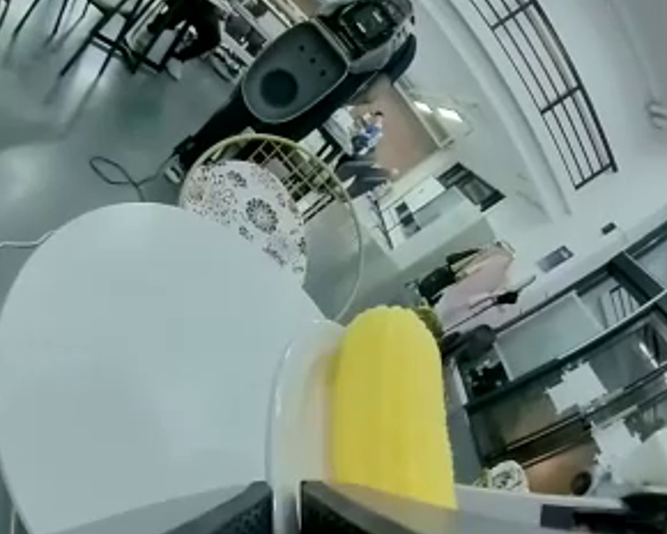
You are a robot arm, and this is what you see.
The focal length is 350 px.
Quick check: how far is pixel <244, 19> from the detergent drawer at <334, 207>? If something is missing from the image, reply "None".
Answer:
None
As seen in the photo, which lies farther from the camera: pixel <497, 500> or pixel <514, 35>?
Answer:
pixel <514, 35>
